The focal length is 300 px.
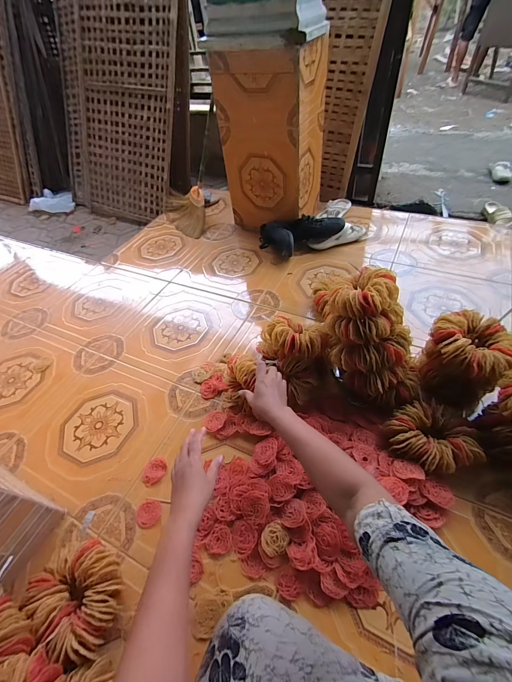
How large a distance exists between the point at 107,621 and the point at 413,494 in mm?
626

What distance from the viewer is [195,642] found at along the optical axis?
0.522 metres

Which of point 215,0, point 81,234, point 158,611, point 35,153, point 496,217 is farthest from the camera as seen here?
point 35,153

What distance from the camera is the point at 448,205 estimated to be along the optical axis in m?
1.625

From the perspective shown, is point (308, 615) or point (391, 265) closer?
point (308, 615)

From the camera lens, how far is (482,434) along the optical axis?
0.633 meters

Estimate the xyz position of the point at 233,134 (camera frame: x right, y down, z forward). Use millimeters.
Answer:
(-87, -796, 1193)

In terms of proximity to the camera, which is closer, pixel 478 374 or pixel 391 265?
pixel 478 374

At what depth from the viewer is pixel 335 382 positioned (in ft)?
2.689

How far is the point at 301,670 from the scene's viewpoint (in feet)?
1.207

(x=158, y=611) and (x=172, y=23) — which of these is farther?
(x=172, y=23)

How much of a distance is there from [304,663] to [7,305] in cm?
150.7

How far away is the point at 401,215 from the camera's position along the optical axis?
4.472 ft

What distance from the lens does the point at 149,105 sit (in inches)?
62.86

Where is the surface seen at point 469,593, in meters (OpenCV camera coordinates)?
(0.163, 0.193, 0.218)

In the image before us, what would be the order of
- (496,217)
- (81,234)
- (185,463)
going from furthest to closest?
1. (81,234)
2. (496,217)
3. (185,463)

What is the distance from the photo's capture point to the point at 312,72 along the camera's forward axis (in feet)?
3.429

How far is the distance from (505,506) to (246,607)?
1.834ft

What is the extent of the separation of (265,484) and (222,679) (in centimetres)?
31.0

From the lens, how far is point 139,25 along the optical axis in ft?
4.937

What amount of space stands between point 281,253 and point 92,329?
0.769 metres

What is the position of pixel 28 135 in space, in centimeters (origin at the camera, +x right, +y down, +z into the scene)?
(-147.5, -132.6, 203.1)

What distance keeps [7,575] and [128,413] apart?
39.2cm
